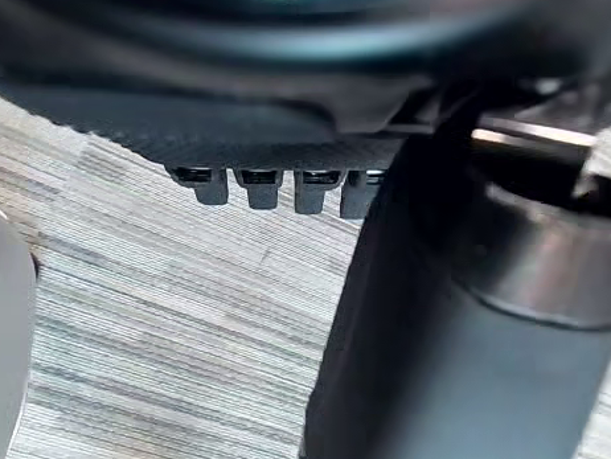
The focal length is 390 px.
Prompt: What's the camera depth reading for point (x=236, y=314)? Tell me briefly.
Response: Looks like 56.9 cm.

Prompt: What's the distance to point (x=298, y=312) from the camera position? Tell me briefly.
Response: Roughly 59.5 cm from the viewpoint.

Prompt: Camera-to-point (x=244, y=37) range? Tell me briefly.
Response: I'd say 4.8 cm.

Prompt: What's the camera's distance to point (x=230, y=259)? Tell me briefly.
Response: The camera is 57.6 cm from point (x=230, y=259).

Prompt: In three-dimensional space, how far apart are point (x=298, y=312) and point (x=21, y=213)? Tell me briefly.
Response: Estimated: 39.7 cm.

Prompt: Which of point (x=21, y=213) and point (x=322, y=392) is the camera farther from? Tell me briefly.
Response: Point (x=21, y=213), I'd say.

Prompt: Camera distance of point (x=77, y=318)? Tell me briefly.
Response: Somewhere near 51.1 cm.

